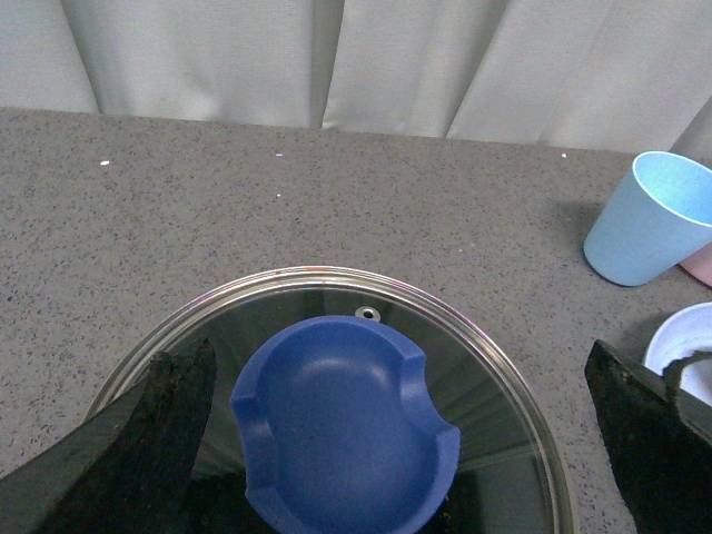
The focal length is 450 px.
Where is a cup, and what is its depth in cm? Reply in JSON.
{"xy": [653, 221], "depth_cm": 29.7}
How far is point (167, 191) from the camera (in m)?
0.34
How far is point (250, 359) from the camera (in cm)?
11.8
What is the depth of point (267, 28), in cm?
33.5
